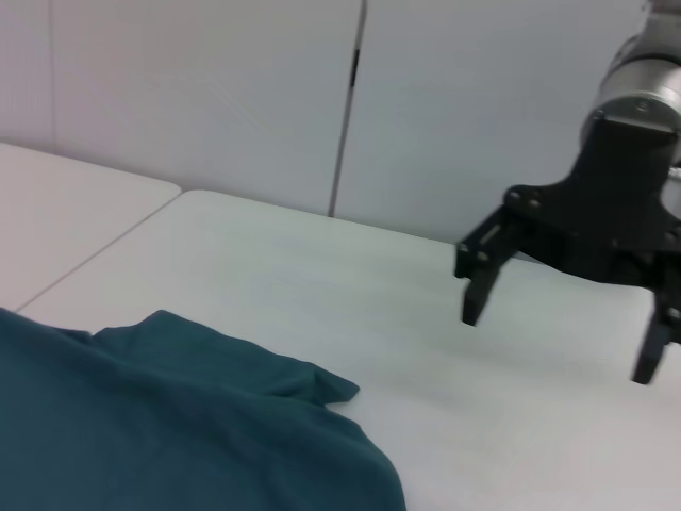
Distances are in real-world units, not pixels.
The vector from the point at (627, 175) to the point at (250, 446) has a length of 28.4 cm.
The distance from the camera to the point at (34, 493) comes out to 37.6 cm.
Between the point at (627, 175) and the point at (413, 43), the one closer to the camera is the point at (627, 175).
The distance between the lens and the point at (250, 446) is 43.4 cm.
